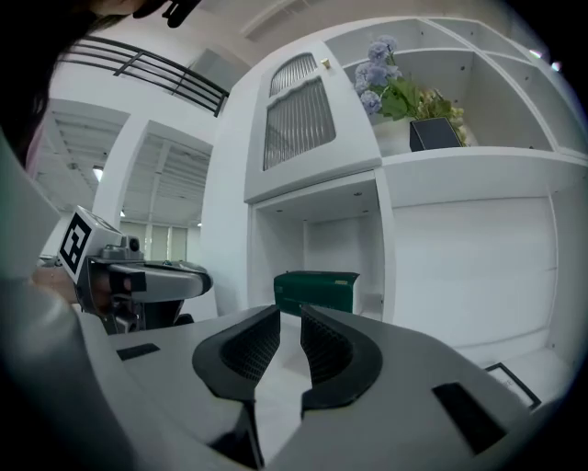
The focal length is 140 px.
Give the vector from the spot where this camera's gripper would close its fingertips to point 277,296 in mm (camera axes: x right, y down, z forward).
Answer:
(-22, 72, 163)

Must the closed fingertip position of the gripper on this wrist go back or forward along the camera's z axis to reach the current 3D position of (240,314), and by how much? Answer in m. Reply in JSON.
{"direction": "back", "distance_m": 0.021}

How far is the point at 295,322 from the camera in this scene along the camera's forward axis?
23.2 centimetres

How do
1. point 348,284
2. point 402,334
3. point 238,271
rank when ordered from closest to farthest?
point 402,334 < point 348,284 < point 238,271

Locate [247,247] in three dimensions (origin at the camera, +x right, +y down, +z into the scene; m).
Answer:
(-0.107, 0.030, 0.325)

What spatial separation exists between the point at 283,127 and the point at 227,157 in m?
0.955

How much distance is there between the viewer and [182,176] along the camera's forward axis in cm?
205.2

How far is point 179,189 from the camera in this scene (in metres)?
2.491

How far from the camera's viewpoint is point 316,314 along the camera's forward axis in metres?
0.093

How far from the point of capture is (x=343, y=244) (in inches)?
16.92

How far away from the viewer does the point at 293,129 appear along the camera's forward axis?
0.876ft

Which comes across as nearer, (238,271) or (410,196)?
(410,196)

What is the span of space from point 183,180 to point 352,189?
3.134m

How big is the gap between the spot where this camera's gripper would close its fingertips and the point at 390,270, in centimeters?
14.5

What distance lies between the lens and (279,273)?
37.4cm

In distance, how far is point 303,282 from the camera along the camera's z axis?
0.786 feet

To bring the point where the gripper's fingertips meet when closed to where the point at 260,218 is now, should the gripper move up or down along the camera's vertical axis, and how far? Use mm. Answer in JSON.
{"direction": "up", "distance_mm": 94}

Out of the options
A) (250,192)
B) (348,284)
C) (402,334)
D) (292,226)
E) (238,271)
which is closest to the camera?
(402,334)

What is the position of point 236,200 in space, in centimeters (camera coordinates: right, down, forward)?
(-35.0, -22.2, 82.6)

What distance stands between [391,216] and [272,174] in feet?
0.768

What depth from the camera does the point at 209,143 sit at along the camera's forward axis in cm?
124.8

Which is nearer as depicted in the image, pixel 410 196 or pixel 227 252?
pixel 410 196

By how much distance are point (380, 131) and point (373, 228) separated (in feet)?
1.122

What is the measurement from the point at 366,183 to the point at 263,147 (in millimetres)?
262

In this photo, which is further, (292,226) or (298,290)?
(292,226)

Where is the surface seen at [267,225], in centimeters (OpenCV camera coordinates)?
(-6.3, -2.4, 35.1)

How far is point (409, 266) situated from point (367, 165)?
0.317 meters
